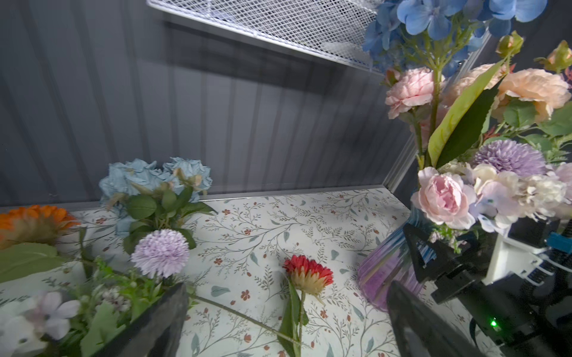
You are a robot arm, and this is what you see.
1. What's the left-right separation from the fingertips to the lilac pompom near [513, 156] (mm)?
262mm right
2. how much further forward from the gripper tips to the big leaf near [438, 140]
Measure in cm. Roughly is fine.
~18cm
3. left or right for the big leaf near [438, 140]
Right
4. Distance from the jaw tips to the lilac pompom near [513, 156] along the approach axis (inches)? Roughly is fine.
~6in
